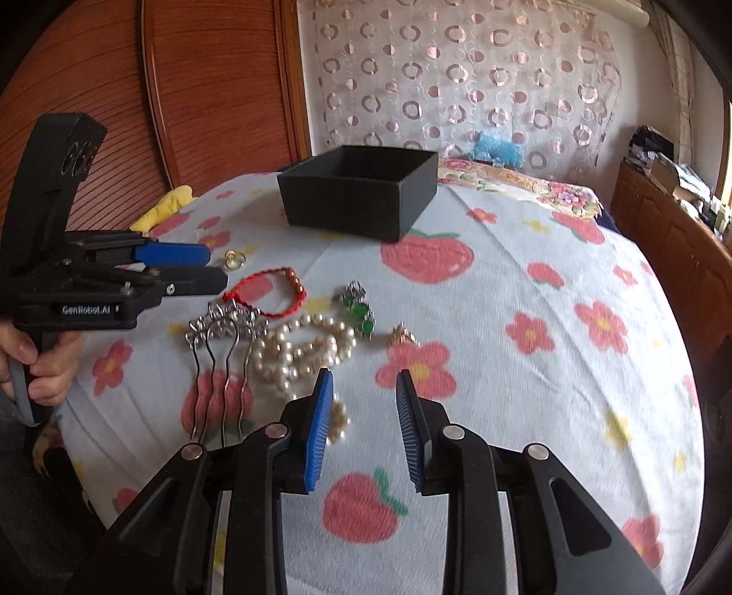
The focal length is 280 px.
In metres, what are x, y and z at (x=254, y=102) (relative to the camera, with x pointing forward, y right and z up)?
(0.907, -0.477, 0.891)

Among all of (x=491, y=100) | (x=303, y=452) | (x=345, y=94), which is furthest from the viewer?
(x=345, y=94)

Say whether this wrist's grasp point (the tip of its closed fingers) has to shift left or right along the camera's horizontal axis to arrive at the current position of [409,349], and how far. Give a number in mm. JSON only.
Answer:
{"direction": "right", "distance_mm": 25}

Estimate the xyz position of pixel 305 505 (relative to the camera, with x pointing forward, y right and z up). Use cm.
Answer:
(10.2, -2.7, -8.8)

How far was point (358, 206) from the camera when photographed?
0.752 feet

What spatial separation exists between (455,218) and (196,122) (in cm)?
99.9

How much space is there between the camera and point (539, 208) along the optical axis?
294 mm

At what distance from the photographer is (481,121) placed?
1544 mm

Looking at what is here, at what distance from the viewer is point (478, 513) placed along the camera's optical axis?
0.05m

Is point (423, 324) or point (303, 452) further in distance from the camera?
point (423, 324)

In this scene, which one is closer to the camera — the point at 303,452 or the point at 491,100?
the point at 303,452

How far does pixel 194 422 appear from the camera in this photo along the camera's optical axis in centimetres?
13.1

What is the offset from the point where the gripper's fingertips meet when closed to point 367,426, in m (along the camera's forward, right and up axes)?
(0.001, 0.000, -0.021)

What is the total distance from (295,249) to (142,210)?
84.4cm

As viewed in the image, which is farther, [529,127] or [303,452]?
[529,127]

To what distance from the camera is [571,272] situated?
203mm

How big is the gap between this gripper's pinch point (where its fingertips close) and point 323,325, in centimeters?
6.2

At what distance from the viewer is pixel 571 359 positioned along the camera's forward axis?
0.14 meters

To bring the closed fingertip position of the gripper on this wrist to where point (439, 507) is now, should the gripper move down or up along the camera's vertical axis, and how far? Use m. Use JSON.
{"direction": "down", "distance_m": 0.051}

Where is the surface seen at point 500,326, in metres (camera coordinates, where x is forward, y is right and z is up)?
(0.169, 0.088, -0.011)

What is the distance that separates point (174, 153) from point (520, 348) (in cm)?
105.8

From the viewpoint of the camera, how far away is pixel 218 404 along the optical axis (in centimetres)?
14.0

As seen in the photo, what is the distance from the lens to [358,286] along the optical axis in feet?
0.66

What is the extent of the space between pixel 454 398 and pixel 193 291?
157 millimetres

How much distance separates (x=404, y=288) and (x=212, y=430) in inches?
6.14

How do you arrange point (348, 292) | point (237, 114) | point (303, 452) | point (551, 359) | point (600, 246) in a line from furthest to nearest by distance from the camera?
1. point (237, 114)
2. point (600, 246)
3. point (348, 292)
4. point (551, 359)
5. point (303, 452)

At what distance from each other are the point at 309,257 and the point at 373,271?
0.06 metres
